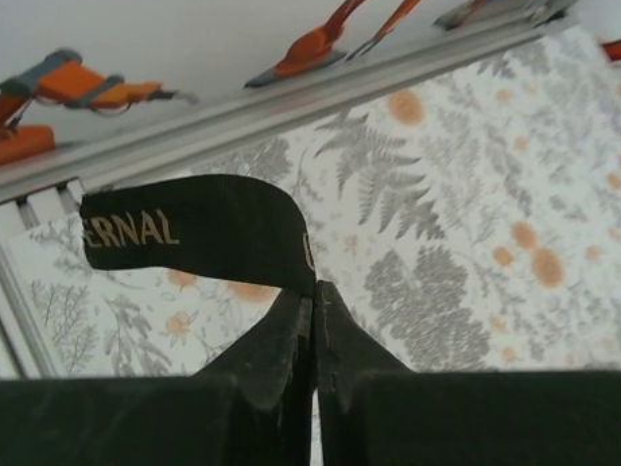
Please report the distance between the lens and point (546,185). [cm] Round it. Answer in a sentence. I'd say 57 centimetres.
Identify the one closer to the camera: point (287,14) or point (589,222). Tell me briefly. Point (287,14), it seems.
Let me know how far beyond point (90,108) point (481,356) sits along the viewing direction. [cm] Round it. Tell me briefly. 7 centimetres farther.
Are the camera and point (256,379) more than 6 centimetres apart? Yes
What distance is there between point (112,85) and point (589,222)? [cm] Round it. Tell me briefly. ~50 centimetres
I want to know how far point (112,85) is from the camera. [cm] Round it. Answer in a sentence. Point (112,85) sits about 39 centimetres away.
